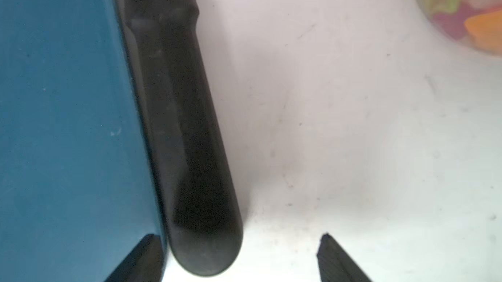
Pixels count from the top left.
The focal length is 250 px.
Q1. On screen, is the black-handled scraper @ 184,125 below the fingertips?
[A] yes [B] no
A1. B

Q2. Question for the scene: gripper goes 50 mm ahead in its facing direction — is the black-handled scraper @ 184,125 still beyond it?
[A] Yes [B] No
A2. B

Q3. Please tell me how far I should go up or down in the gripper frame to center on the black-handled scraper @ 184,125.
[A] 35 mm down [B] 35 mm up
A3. B

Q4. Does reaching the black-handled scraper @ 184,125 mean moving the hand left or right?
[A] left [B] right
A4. A

